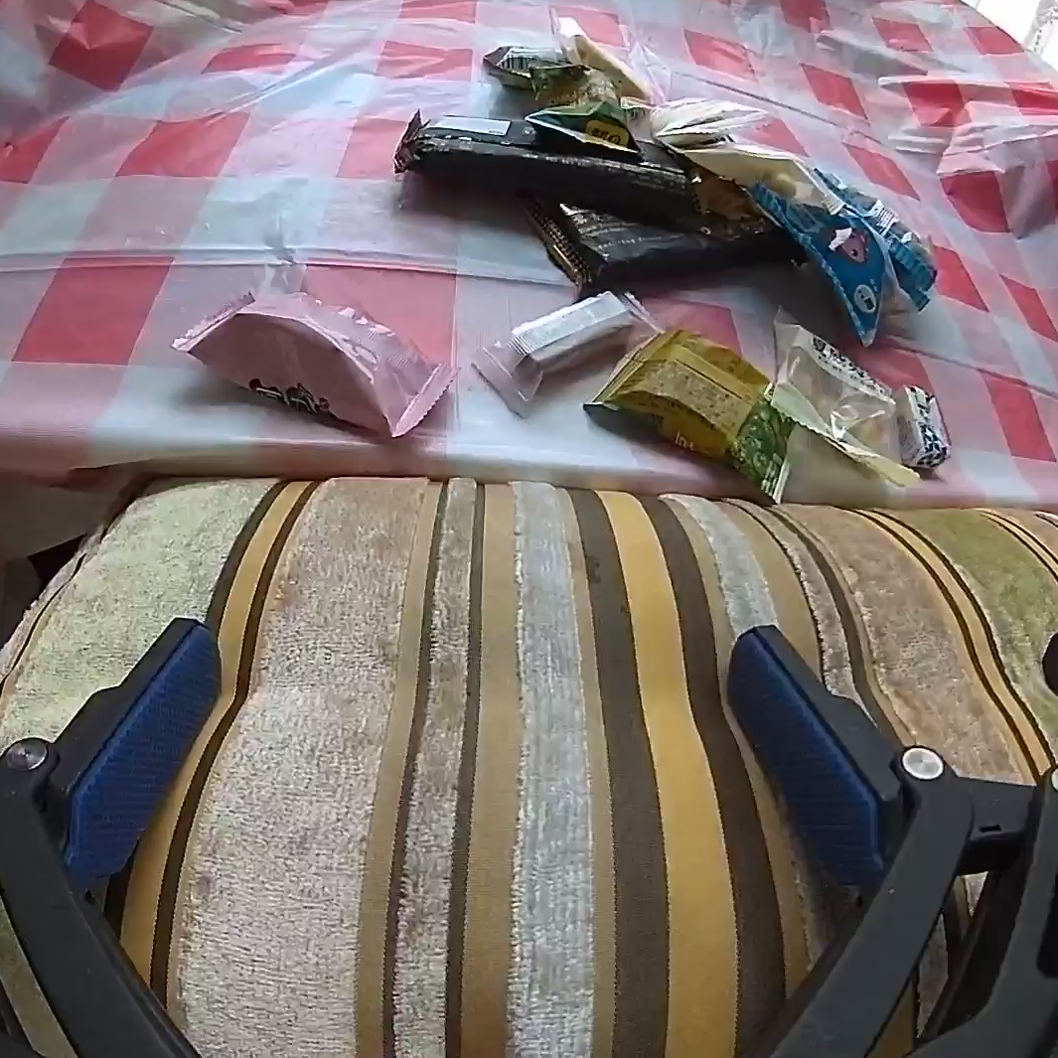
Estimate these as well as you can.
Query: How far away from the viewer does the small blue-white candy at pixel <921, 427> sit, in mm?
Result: The camera is 196 millimetres from the small blue-white candy at pixel <921, 427>.
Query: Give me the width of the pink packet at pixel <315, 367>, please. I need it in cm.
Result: roughly 3.2 centimetres
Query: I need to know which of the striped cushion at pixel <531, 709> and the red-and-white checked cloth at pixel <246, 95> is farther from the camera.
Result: The red-and-white checked cloth is the farther one.
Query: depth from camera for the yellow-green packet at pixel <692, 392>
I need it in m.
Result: About 0.183 metres.
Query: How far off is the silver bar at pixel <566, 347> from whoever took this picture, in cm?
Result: 19.8 centimetres, roughly.
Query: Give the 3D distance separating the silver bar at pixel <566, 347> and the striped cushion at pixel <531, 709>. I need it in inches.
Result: It's about 5.0 inches.
